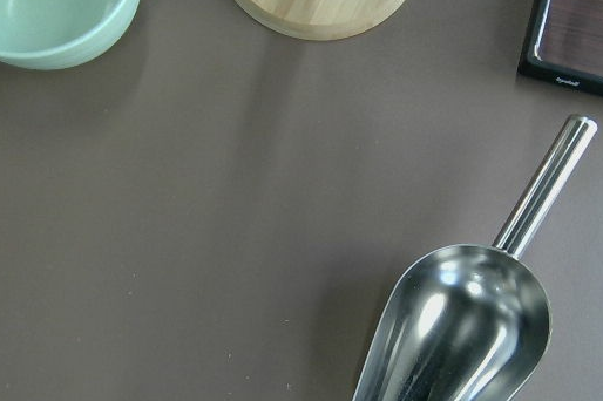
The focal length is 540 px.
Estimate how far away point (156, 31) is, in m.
0.378
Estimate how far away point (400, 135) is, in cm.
37.3
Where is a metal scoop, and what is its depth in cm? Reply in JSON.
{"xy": [461, 338], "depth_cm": 33.5}
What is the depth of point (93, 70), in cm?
37.4
